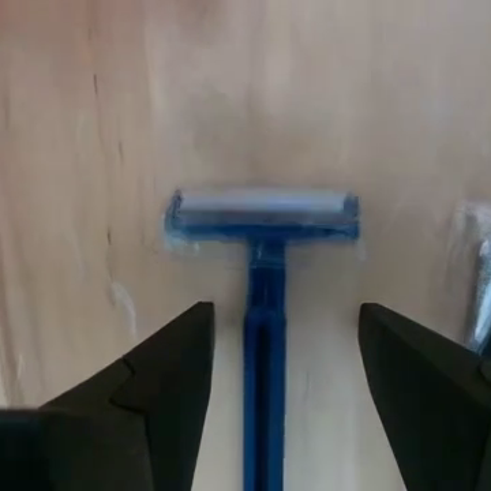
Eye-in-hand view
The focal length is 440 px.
### I need to line up with the slim blue plastic razor near (263,259). How far sideways? I need it in mm.
Left: 7mm

### Relative to the claw's center line in the wrist camera, how far up or down is the slim blue plastic razor near (263,259)? I need it in mm.
Up: 17mm

